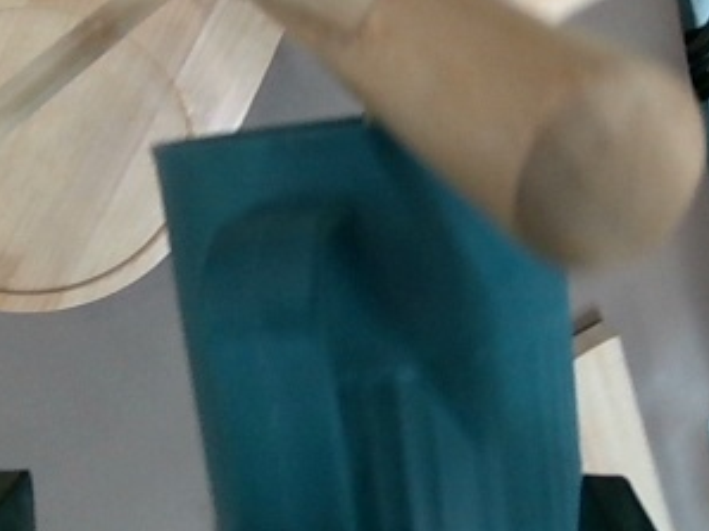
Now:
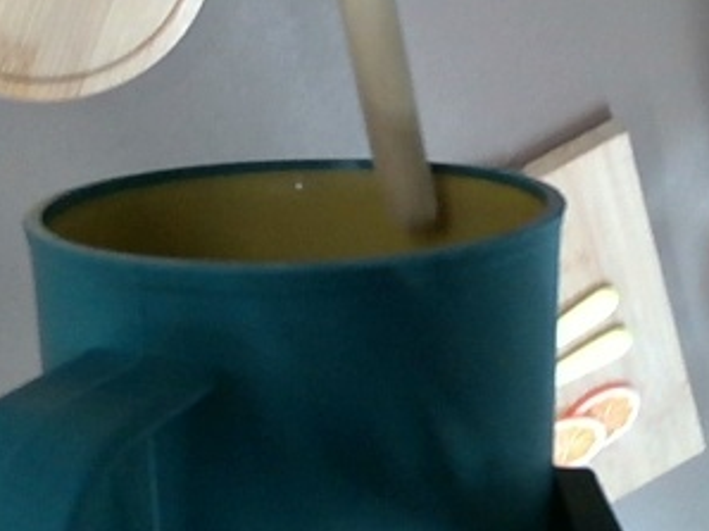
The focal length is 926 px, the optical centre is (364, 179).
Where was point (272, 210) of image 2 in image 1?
hidden
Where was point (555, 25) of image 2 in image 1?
hidden
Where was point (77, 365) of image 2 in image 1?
on the gripper
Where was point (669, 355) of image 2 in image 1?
out of view
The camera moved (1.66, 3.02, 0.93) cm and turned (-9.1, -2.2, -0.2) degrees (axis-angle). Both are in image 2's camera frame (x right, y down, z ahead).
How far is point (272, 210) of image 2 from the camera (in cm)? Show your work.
Match in image 1: hidden, so can't triangulate
Depth by eye ≈ 17.5 cm
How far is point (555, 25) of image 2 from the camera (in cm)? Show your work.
Match in image 1: hidden, so can't triangulate
Depth by eye ≈ 46.6 cm
